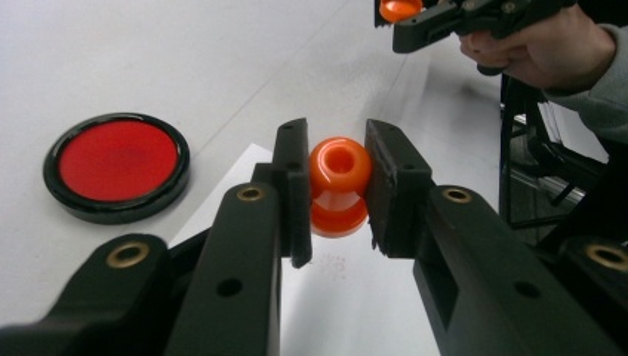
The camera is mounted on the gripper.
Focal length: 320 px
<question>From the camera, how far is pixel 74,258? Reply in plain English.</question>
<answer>The camera is separated from pixel 74,258 by 0.147 m.</answer>
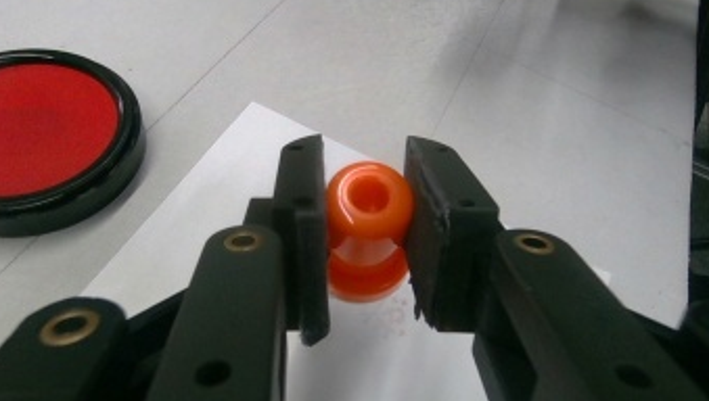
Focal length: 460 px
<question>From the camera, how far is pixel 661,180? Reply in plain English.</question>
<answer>The camera is separated from pixel 661,180 by 0.199 m.</answer>
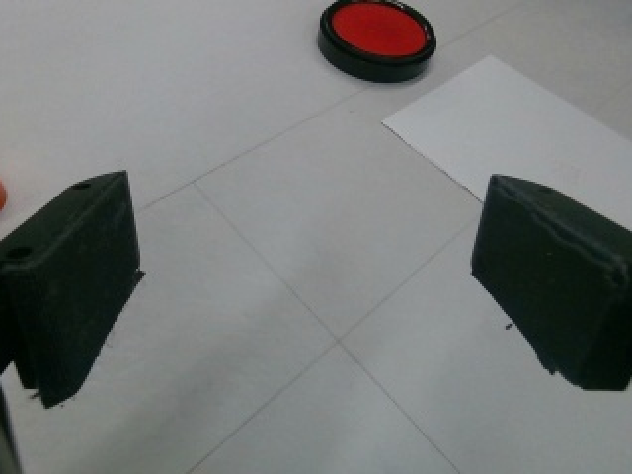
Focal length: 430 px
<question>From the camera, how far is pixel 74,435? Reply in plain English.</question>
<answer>The camera is separated from pixel 74,435 by 0.122 m.</answer>
